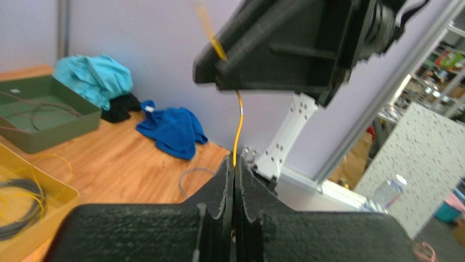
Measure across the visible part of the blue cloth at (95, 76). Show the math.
Actual size ~ 20.7 cm
Edge pixels: (66, 57), (123, 94)
Size in the image = sqrt((123 - 66)**2 + (94 - 57)**2) = 68 px
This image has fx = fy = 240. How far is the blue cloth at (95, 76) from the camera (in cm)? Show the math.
Distance from the camera = focal length * actual size / size in the image = 240 * 20.7 / 68 = 73.1 cm
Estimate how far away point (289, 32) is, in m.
0.131
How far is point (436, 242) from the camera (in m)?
2.442
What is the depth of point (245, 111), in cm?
80.0
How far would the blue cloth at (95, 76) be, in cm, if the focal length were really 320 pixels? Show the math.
Distance from the camera = focal length * actual size / size in the image = 320 * 20.7 / 68 = 97.4 cm
